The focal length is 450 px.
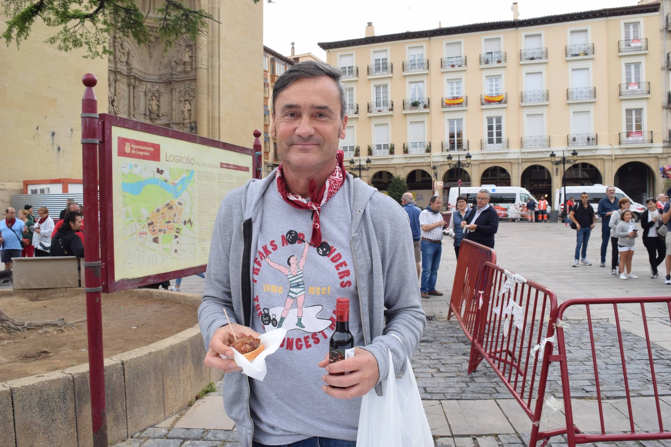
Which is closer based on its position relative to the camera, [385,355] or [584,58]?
[385,355]

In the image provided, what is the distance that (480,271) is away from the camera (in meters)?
4.84

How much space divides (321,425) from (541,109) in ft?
134

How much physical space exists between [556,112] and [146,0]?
31.4m

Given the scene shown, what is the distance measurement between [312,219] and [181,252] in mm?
2980

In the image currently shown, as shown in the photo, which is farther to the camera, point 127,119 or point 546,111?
point 546,111

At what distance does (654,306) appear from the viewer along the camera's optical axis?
7012 millimetres

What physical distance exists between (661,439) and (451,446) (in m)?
1.29

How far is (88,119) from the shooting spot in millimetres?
2533

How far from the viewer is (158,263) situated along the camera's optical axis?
373 centimetres

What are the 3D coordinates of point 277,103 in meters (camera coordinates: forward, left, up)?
(1.53, 0.20, 0.41)

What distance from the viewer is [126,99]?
66.8ft

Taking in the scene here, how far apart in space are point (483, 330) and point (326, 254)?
325 cm

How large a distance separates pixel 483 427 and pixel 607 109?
40087 millimetres

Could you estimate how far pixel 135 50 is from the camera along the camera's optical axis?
67.9 feet

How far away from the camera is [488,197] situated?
26.0 feet

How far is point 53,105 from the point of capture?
14.5 meters

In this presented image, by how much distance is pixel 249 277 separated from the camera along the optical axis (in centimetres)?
152

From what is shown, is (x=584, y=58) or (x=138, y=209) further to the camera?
(x=584, y=58)

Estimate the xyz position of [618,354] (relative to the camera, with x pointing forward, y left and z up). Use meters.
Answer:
(4.82, -3.01, -1.39)

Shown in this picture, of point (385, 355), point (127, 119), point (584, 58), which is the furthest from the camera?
point (584, 58)

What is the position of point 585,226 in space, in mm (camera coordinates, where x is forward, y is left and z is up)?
(11359, -6296, -86)

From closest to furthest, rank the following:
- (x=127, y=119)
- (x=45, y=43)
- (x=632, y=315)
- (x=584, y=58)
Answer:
(x=127, y=119)
(x=632, y=315)
(x=45, y=43)
(x=584, y=58)
